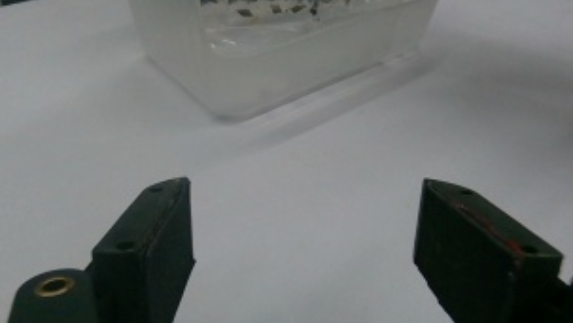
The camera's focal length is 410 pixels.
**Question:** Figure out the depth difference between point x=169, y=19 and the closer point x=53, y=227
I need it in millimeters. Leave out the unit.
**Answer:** 57

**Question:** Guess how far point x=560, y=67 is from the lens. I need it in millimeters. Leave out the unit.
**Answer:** 374

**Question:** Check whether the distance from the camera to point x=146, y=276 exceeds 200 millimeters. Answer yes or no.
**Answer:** no

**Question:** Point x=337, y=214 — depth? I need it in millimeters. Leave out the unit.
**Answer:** 218

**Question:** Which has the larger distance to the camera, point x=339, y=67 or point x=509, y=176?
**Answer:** point x=339, y=67

